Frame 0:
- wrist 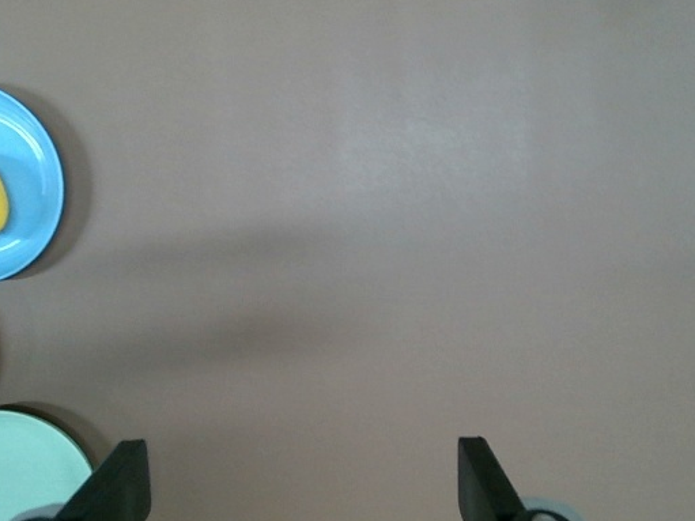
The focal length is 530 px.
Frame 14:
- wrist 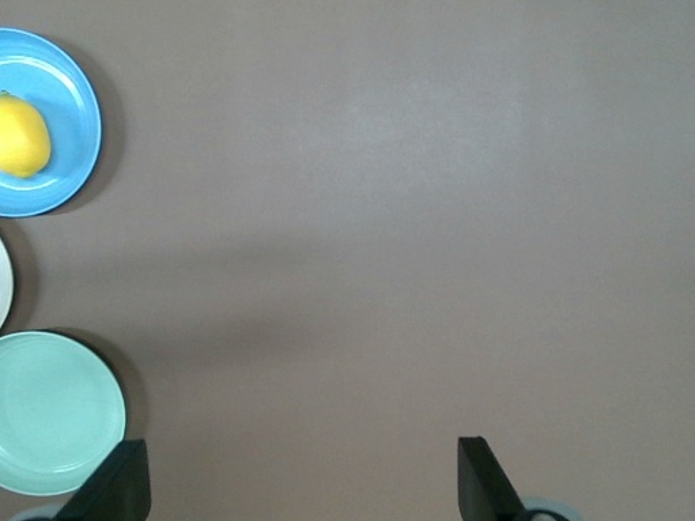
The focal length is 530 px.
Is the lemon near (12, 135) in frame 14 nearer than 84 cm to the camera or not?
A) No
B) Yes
B
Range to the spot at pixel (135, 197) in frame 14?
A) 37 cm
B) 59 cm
B
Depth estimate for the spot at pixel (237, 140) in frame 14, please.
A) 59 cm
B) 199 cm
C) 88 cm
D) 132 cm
A
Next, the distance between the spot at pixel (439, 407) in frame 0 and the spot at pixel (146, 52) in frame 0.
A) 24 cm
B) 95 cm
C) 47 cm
C
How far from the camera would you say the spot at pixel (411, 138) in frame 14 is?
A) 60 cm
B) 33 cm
A
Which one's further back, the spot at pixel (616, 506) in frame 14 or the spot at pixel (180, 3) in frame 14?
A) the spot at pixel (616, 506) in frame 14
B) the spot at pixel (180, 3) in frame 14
A
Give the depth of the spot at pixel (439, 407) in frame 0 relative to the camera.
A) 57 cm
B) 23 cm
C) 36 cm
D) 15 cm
A
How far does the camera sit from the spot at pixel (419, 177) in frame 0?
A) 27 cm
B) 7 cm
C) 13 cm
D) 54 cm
D
